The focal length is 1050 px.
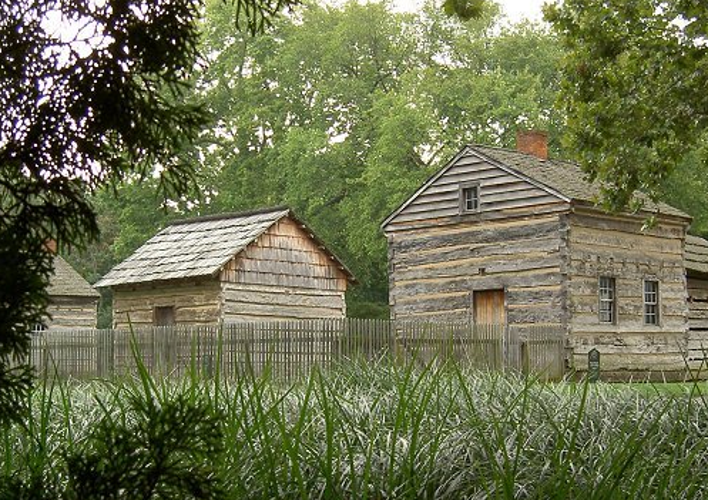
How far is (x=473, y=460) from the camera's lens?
4.90 m

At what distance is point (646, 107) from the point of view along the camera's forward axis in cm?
1487

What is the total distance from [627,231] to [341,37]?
26747 millimetres

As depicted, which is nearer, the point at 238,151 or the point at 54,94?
the point at 54,94

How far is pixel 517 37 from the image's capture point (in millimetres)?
49363

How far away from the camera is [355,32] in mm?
50848

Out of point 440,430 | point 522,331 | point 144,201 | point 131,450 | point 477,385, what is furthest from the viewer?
point 144,201

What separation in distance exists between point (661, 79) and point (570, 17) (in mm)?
1617

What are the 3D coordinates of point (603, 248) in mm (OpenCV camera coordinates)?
(6158, -34, 25921)

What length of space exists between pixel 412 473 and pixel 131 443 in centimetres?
183

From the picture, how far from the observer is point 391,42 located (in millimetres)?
52083

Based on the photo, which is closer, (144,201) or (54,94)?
(54,94)

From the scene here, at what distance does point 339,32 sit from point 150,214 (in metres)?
12.5

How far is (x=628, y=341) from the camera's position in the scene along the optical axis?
87.1 feet

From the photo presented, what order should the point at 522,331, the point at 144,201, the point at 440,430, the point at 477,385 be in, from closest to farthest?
the point at 440,430, the point at 477,385, the point at 522,331, the point at 144,201

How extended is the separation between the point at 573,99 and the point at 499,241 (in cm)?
1051

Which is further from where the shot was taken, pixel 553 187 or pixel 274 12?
pixel 553 187

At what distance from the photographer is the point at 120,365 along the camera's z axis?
72.5 feet

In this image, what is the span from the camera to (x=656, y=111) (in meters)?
14.8

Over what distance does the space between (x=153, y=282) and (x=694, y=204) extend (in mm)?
20776

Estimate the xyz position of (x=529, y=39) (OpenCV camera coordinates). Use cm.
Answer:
(819, -986, 4921)

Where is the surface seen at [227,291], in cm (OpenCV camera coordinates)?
(-346, 113, 2852)

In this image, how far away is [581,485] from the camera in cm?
467
